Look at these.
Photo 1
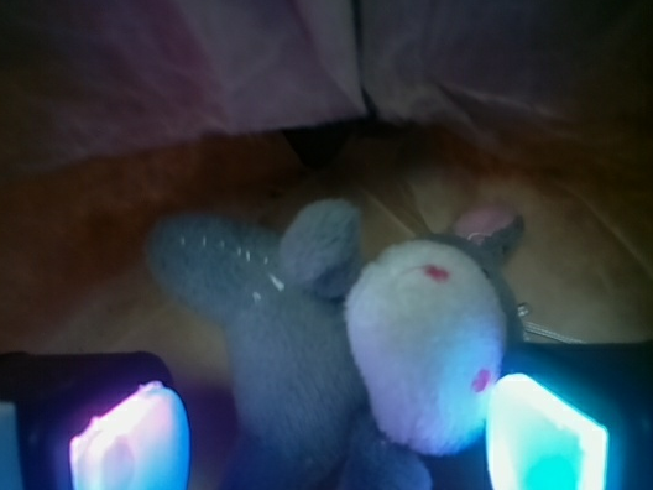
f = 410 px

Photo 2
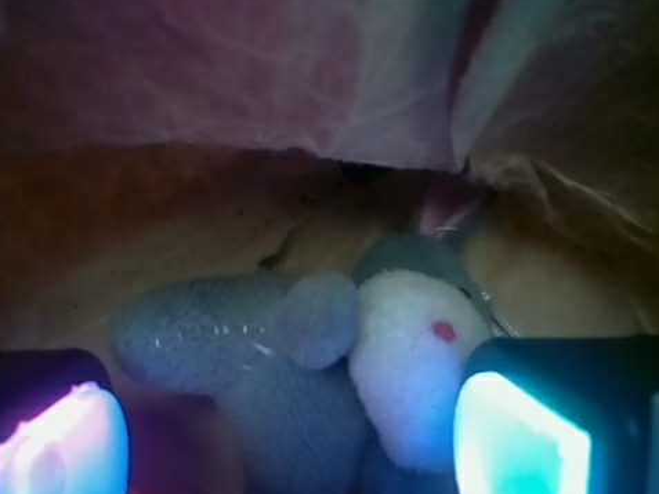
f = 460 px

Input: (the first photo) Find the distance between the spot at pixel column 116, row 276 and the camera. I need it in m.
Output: Around 0.101 m.
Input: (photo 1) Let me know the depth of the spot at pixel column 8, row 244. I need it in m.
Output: Around 0.086 m.
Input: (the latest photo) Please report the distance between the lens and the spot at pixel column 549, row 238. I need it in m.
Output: Around 0.115 m.
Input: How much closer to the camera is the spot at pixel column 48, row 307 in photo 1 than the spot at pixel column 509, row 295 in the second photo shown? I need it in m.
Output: 0.021 m.
